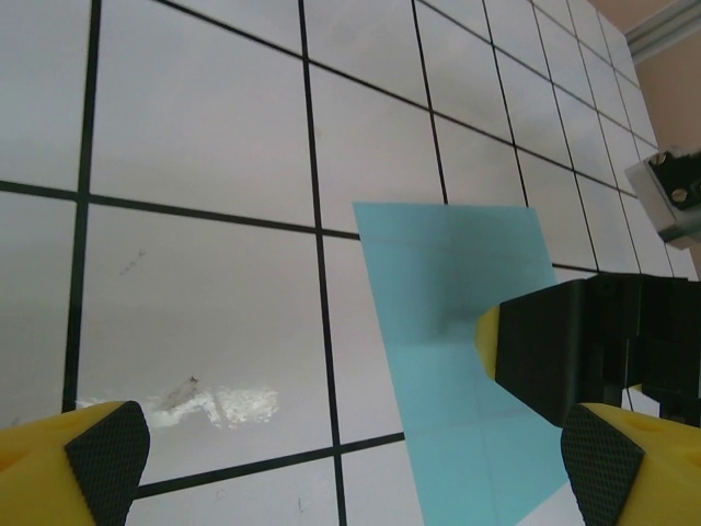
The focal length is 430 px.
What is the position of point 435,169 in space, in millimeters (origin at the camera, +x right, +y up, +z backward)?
(56, 62, -281)

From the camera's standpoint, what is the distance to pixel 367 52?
271mm

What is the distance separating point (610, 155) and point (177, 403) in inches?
20.47

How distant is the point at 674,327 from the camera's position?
0.161 m

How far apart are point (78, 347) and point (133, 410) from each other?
0.222 ft

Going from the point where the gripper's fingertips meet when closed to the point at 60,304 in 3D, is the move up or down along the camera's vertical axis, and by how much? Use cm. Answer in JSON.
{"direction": "up", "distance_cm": 2.2}

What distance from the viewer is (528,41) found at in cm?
43.1

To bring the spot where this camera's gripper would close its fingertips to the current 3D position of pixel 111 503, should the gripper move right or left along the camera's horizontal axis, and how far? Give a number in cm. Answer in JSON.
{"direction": "left", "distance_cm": 4.7}

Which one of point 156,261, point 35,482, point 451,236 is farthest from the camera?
point 451,236

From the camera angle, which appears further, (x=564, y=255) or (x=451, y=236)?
(x=564, y=255)

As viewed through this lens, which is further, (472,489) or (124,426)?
(472,489)

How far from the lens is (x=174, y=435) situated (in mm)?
151

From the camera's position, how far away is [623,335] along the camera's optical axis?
0.164 metres

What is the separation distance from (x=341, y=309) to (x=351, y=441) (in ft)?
0.194

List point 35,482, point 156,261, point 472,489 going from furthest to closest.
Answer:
point 472,489
point 156,261
point 35,482

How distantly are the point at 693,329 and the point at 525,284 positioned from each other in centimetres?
15.5

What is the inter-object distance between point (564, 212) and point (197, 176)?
322mm

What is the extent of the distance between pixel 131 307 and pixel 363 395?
10.7cm

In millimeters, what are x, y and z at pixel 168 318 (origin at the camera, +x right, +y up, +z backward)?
(-67, -19, -159)

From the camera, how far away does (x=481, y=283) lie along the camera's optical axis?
0.915ft

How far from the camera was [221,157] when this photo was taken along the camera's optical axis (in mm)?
190

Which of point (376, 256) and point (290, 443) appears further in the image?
point (376, 256)

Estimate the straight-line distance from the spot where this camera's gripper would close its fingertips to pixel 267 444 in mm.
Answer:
90

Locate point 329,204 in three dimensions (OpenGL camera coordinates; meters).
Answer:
(-0.010, 0.031, -0.220)

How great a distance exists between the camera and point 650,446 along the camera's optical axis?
70 millimetres

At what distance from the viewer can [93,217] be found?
0.502ft

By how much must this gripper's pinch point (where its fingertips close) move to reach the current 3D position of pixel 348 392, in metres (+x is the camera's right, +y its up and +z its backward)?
(-0.001, -0.024, -0.104)
